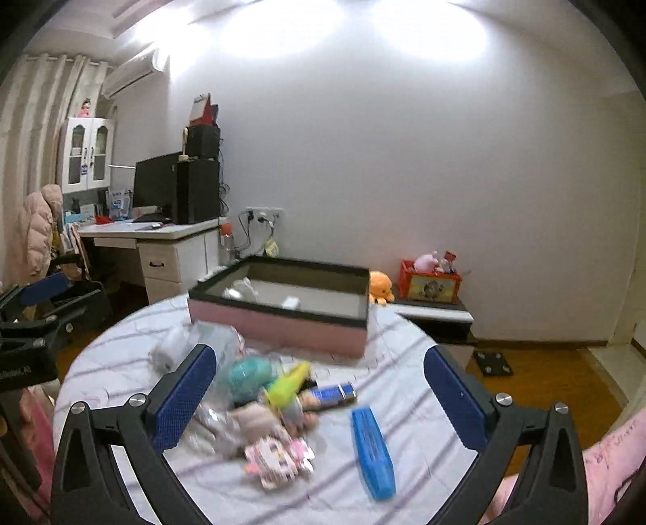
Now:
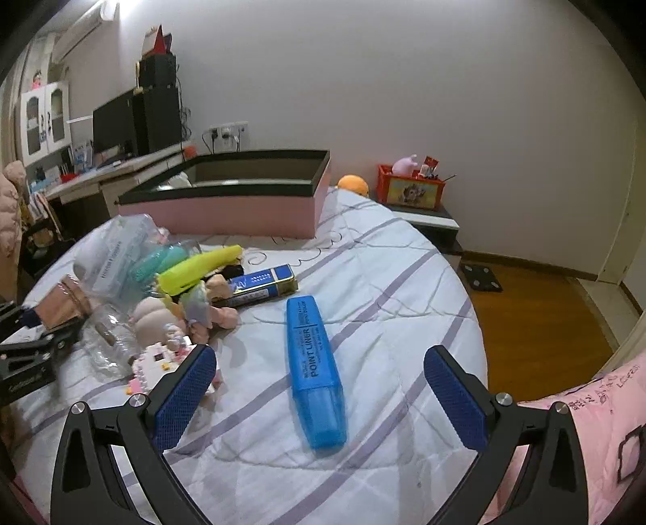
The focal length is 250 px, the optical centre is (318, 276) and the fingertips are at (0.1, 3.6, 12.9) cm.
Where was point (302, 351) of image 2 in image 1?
[368, 446]
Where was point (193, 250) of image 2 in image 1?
[275, 364]
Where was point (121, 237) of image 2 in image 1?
[209, 342]
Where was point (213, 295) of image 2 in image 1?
[306, 406]
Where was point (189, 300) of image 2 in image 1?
[288, 408]
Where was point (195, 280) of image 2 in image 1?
[291, 395]
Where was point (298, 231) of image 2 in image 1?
[351, 351]
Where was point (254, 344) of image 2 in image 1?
[332, 439]
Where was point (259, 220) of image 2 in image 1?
[321, 341]
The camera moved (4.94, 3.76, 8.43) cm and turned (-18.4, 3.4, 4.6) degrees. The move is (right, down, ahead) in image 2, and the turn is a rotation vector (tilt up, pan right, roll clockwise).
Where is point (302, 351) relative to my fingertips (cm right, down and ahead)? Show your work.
Same point in image 1: (368, 446)
Lens distortion: too large to triangulate
Depth by eye ≈ 13.2 cm
Right of the camera = (x − centre x) × depth ÷ focal length = (302 − 318) × 13.2 ÷ 250 = -0.8 cm
Down from the camera = (y − centre y) × depth ÷ focal length = (351 − 276) × 13.2 ÷ 250 = 4.0 cm
From the fingertips = (right, down, depth) − fingertips = (-0.8, 4.0, 13.2) − (0.1, 3.6, 12.9) = (-0.9, 0.4, 0.3) cm
Would the fingertips close on that exact spot? yes
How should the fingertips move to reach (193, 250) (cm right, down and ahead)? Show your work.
Same point in image 1: (275, 364)
Lens distortion: too large to triangulate
Depth by eye ≈ 19.9 cm
Right of the camera ≈ -11.0 cm
Down from the camera ≈ -2.3 cm
From the fingertips = (right, down, depth) − fingertips = (-11.0, -2.3, 19.9) − (0.1, 3.6, 12.9) = (-11.1, -5.9, 7.0) cm
Would the fingertips close on that exact spot? no
